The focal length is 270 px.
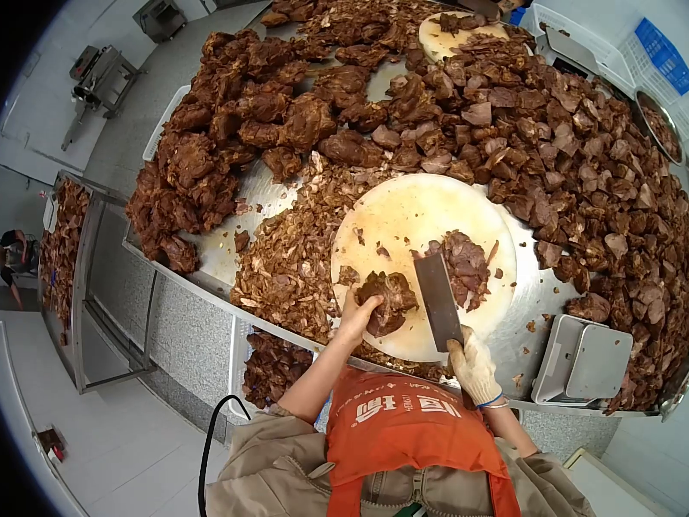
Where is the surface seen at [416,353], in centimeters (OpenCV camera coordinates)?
(15.8, 21.6, 55.8)

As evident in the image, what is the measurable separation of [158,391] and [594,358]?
260.8 cm

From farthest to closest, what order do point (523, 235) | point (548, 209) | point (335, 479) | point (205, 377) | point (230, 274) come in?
1. point (205, 377)
2. point (230, 274)
3. point (523, 235)
4. point (548, 209)
5. point (335, 479)

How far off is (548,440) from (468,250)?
186.3 centimetres

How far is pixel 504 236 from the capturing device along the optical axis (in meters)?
0.548

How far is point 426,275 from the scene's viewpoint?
44.8 cm

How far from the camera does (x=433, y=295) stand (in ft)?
1.440

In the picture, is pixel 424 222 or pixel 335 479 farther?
pixel 424 222

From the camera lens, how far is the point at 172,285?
1.673 metres

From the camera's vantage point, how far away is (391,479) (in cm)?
19.3

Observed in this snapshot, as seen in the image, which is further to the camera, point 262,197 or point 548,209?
point 262,197

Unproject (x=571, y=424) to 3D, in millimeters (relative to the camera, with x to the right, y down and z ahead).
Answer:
(1616, 1249, 1116)

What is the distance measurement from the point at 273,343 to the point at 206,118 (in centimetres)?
97.7

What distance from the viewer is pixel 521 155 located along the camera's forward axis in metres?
0.470

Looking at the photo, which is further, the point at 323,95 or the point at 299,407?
the point at 323,95

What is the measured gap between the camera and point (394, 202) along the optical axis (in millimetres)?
598

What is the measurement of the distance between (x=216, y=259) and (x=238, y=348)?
0.600 meters

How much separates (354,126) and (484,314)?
22.48 inches

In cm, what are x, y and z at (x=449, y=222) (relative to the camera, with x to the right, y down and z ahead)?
(24.1, -8.5, 57.8)

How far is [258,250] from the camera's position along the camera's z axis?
638 mm

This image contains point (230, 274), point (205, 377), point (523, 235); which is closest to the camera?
point (523, 235)

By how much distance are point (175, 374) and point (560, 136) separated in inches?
95.61

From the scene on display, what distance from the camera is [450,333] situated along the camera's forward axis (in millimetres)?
419
